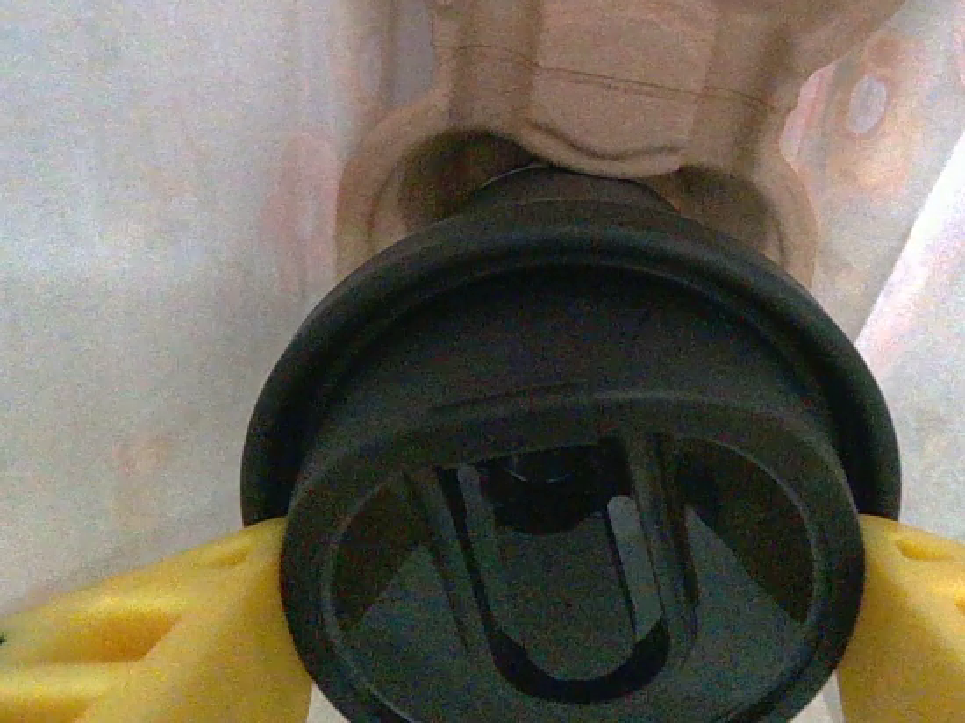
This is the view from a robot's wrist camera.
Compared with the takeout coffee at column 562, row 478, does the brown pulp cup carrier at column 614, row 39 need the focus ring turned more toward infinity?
yes
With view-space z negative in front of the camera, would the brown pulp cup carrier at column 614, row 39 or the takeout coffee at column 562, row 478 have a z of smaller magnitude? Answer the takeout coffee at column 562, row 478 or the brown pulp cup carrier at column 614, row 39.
the takeout coffee
